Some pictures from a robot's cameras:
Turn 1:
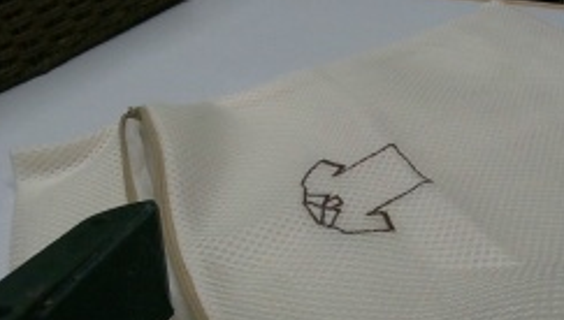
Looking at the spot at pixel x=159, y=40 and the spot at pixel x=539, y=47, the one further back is the spot at pixel x=159, y=40.
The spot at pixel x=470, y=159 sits 255 mm from the camera.
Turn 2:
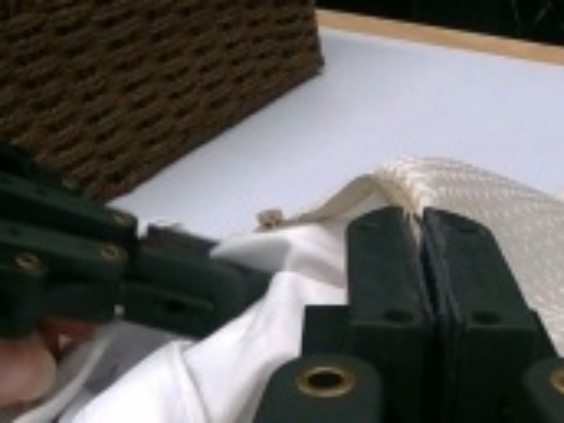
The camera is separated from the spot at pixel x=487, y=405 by 77 mm.
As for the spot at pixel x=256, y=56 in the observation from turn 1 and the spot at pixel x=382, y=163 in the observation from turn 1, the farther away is the spot at pixel x=256, y=56 in the observation from turn 1.
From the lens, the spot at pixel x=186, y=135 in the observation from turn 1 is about 290 mm away.
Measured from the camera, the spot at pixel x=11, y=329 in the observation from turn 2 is 179 mm away.
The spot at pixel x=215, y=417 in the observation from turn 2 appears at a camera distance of 178 mm.
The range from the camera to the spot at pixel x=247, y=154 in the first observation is 287 mm.
